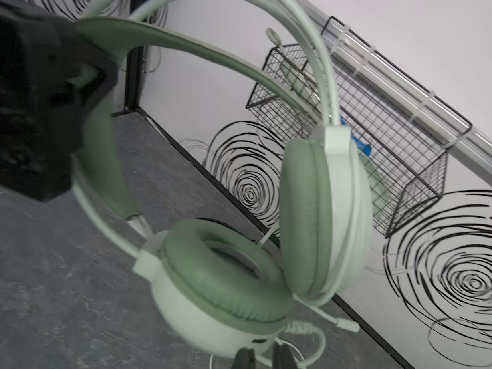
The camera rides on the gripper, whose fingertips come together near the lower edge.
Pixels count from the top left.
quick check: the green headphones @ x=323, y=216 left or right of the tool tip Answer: right
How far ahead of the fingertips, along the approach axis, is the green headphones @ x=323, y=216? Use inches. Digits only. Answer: 2.8
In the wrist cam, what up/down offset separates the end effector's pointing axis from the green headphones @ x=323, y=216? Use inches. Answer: up 0.6
